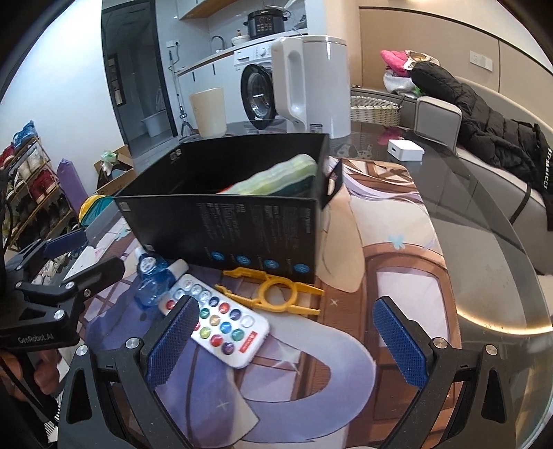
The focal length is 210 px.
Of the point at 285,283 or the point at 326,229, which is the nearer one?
the point at 285,283

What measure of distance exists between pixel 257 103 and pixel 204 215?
1447mm

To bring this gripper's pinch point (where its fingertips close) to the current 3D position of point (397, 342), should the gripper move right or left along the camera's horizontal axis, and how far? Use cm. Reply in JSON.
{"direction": "right", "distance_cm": 4.8}

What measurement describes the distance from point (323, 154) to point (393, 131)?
445 millimetres

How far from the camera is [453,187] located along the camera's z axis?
0.245m

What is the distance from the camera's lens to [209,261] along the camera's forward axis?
163 millimetres

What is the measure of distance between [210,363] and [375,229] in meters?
0.176

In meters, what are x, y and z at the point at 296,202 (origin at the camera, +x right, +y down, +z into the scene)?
(0.005, -0.018, 0.105)

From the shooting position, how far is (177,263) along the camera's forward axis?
160mm

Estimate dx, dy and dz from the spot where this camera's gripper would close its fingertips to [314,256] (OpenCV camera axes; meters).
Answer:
(0.016, -0.026, 0.001)

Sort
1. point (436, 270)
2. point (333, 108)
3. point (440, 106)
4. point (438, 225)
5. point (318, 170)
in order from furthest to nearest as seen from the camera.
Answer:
point (440, 106)
point (333, 108)
point (438, 225)
point (436, 270)
point (318, 170)

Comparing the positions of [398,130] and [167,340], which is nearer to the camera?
[167,340]

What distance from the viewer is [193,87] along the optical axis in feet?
5.396

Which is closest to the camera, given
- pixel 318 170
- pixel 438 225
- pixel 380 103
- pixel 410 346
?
pixel 410 346

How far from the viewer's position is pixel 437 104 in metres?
0.516

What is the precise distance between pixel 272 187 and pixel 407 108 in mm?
1186

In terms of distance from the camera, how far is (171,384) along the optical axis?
0.100 m

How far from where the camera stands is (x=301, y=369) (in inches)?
4.29

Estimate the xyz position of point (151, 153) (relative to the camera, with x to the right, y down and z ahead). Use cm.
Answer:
(-156.4, -98.8, 193.9)

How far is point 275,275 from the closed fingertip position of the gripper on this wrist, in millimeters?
29

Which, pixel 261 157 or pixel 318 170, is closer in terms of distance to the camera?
pixel 318 170

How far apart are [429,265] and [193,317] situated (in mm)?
181

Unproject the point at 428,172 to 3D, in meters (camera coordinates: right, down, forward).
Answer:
(0.231, -0.109, 0.276)

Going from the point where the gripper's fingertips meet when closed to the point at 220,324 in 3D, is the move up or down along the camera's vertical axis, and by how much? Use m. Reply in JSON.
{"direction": "down", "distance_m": 0.019}

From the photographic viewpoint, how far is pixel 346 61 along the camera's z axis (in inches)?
11.42

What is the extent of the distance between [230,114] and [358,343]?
1.984m

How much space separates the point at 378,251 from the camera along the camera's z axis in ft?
0.554
